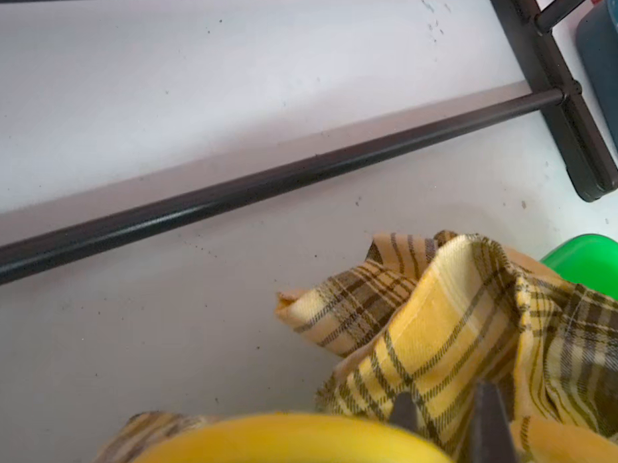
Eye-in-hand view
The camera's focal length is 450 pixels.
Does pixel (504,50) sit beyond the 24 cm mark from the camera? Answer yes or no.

Yes.

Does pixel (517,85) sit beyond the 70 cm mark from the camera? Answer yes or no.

No.

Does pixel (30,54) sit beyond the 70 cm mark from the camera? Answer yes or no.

No.

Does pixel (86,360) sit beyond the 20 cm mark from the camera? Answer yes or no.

Yes.

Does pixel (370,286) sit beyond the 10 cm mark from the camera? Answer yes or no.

Yes.

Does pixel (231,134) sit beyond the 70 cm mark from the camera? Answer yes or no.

No.

